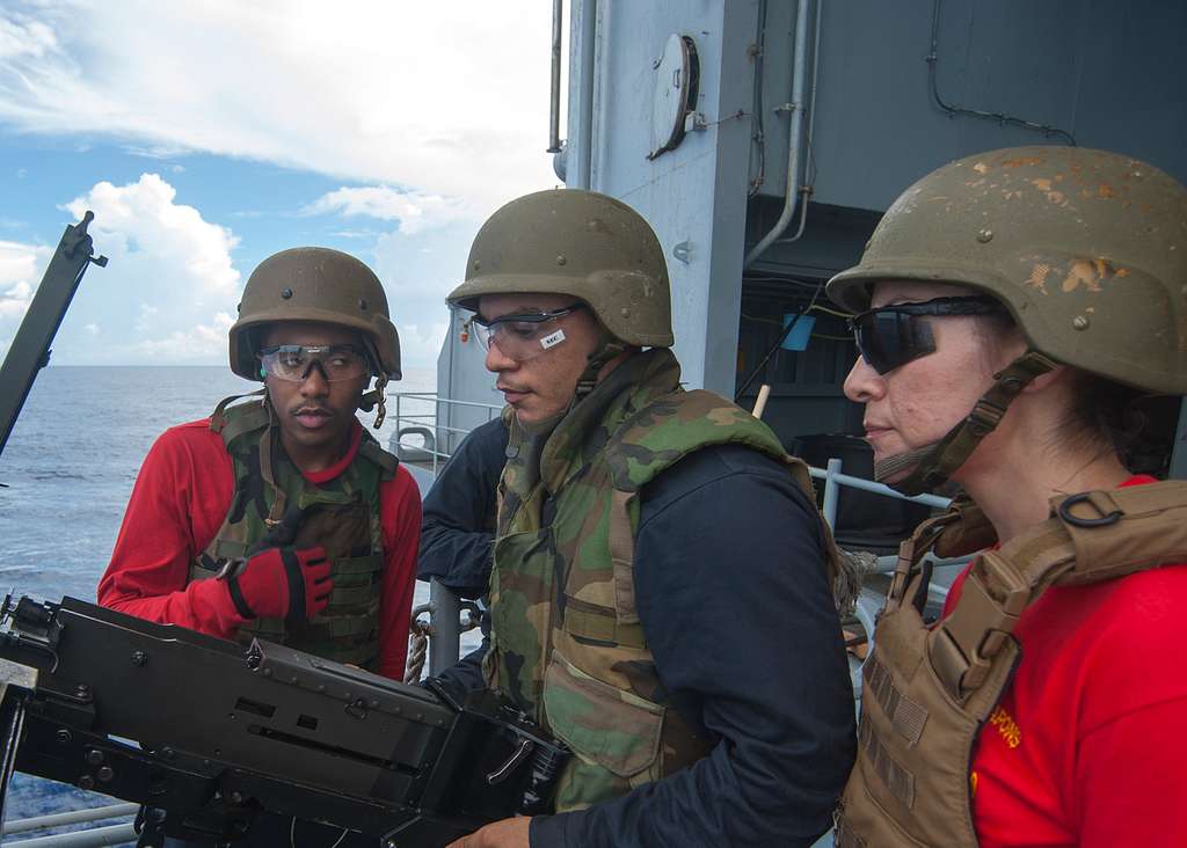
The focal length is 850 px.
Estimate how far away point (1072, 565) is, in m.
0.59
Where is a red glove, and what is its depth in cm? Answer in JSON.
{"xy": [283, 585], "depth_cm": 102.9}
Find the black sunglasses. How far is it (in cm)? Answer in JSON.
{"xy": [907, 331], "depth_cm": 73.7}
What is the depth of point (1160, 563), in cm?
58.4
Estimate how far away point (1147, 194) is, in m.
0.70
